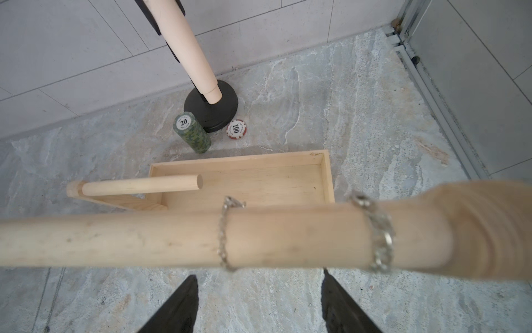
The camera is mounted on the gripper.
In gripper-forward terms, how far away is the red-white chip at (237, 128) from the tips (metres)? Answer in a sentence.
Along the gripper's pointing direction, the red-white chip at (237, 128) lies ahead of the fingertips by 0.302 metres.
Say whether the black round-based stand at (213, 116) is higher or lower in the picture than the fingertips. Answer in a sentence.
The black round-based stand at (213, 116) is higher in the picture.
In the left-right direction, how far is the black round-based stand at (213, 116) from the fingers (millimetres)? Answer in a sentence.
The lateral shift required before the jaws line up with the black round-based stand at (213, 116) is 91 millimetres to the left.
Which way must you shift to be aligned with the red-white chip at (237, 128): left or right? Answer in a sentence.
To reach the red-white chip at (237, 128), the hand has to go left.
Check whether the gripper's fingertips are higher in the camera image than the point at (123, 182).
No.
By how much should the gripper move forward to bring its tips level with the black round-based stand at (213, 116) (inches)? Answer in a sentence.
Measured along the approach axis, the fingertips are short of the black round-based stand at (213, 116) by 12.5 inches.
